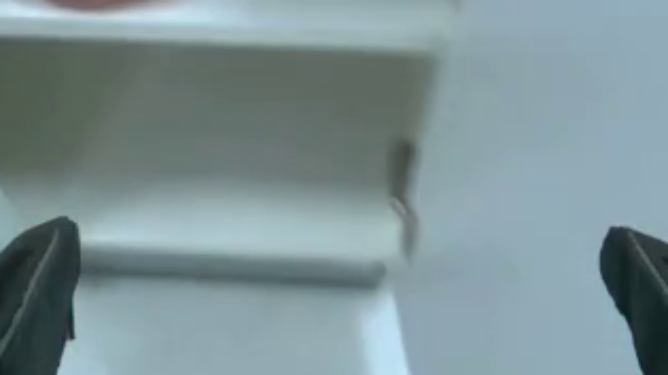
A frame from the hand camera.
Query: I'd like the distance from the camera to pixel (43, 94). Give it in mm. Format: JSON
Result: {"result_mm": 794}
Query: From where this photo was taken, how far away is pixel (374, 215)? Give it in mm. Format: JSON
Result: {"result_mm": 716}
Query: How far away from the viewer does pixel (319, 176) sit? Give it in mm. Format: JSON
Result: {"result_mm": 744}
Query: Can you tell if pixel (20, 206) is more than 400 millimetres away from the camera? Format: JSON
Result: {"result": true}
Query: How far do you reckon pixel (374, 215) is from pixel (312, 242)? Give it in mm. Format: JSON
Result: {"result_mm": 70}
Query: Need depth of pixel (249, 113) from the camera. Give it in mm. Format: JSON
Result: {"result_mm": 791}
